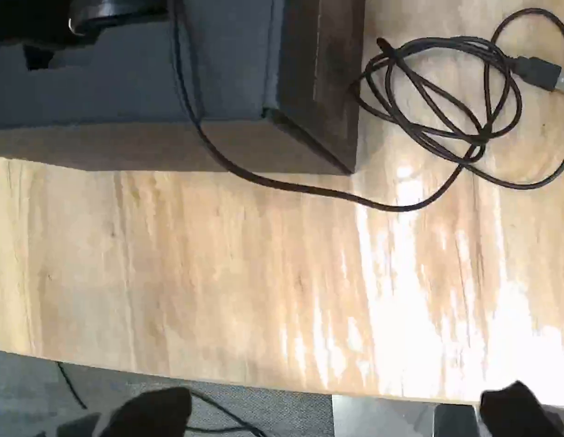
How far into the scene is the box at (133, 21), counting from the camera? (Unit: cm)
I'd say 19.7 centimetres.
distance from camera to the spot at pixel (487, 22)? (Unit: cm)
It's roughly 28.2 centimetres from the lens.
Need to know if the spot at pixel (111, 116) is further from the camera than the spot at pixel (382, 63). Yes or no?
no
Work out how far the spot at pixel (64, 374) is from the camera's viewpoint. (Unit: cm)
Maybe 132.1 centimetres.
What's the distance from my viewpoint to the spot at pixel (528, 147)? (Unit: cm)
I'd estimate 27.0 centimetres.
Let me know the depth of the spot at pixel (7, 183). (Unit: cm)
It's 41.1 centimetres away.
